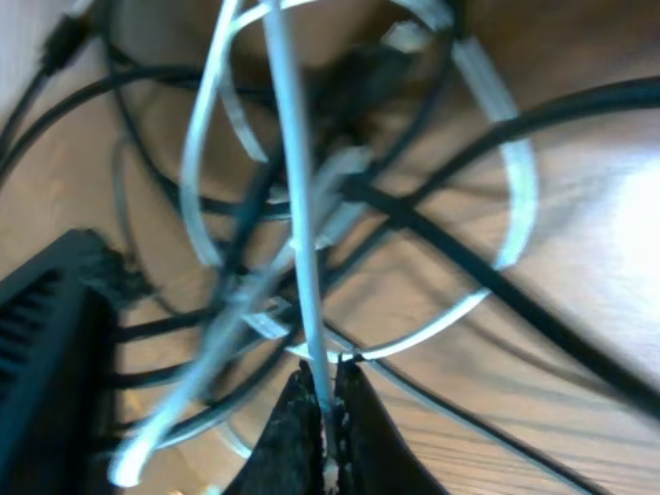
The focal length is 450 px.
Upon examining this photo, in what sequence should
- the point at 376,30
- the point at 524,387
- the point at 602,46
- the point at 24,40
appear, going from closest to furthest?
the point at 602,46
the point at 376,30
the point at 524,387
the point at 24,40

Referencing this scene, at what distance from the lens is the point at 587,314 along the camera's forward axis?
12.5 centimetres

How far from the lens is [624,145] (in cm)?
9.7

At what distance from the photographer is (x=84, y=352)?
11.6 centimetres

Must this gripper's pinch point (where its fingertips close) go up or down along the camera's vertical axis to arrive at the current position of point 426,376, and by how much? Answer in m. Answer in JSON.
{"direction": "down", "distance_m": 0.020}

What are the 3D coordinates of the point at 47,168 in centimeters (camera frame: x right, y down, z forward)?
(-25.1, -7.0, 38.4)

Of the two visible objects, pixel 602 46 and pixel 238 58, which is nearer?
pixel 602 46

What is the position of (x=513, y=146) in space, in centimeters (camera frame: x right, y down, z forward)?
(4.6, -2.5, 11.3)

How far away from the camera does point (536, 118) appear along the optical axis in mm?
106

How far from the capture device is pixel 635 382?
12.8 cm

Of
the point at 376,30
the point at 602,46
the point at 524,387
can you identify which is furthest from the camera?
the point at 524,387

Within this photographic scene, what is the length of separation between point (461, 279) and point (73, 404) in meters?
0.118

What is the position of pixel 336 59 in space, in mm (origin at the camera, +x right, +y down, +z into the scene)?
(2, -56, 132)

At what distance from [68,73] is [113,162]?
0.057 meters

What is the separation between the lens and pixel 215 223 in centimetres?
23.0

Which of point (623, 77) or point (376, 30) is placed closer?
point (623, 77)

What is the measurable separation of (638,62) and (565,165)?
2.6cm

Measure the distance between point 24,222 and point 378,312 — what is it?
604mm

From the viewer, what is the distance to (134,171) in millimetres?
268

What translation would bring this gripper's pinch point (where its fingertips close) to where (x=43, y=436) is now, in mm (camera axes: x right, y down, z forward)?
(-63, 10, 6)

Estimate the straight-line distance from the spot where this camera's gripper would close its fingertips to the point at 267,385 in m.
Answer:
0.236

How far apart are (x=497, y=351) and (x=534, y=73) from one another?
93 mm

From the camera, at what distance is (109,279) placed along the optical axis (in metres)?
0.126

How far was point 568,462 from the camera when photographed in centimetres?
16.3

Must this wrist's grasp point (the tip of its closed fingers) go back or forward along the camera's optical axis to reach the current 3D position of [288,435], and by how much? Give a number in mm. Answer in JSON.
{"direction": "back", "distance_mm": 27}

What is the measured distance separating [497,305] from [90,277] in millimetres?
124

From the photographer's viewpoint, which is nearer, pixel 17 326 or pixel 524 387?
pixel 17 326
